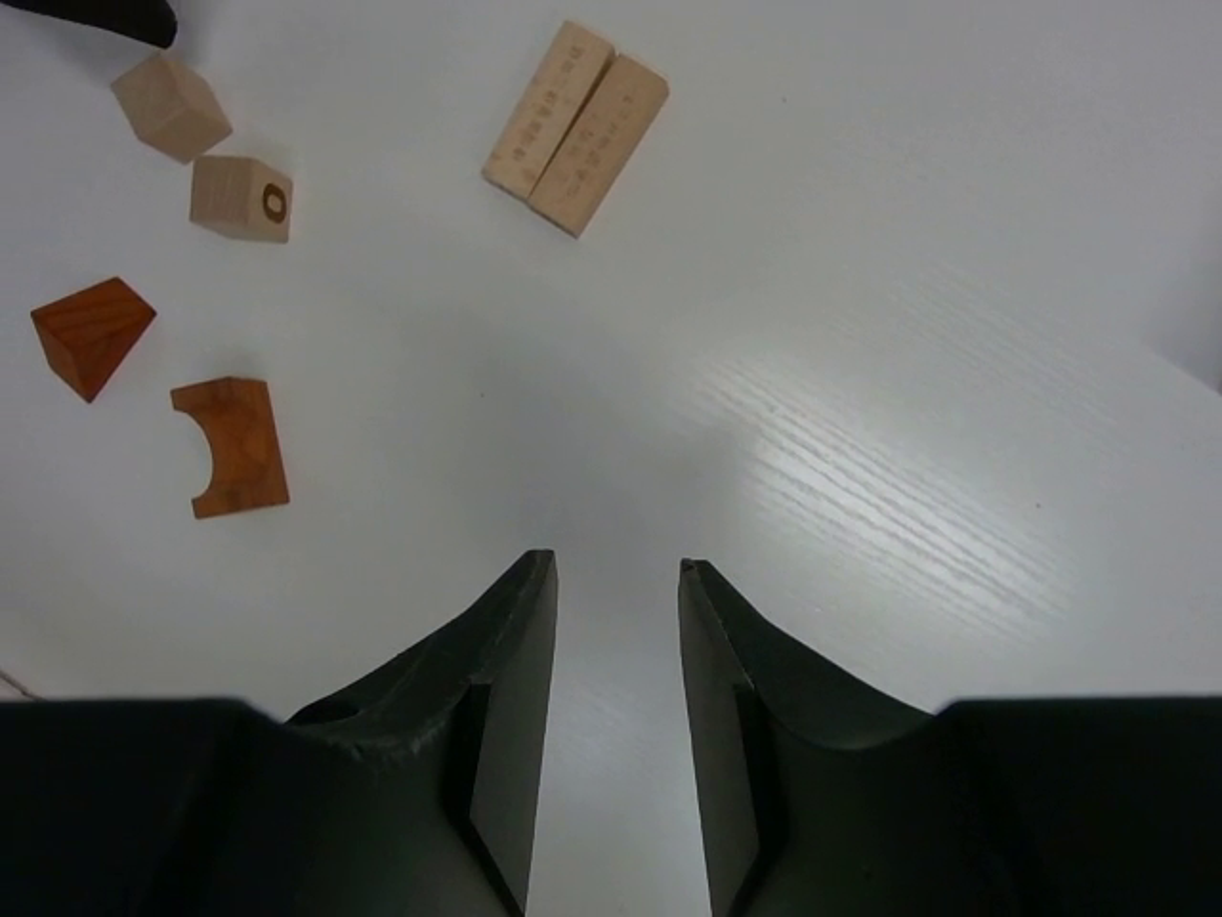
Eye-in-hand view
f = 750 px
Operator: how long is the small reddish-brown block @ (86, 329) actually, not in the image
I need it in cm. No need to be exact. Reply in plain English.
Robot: 5cm end to end.
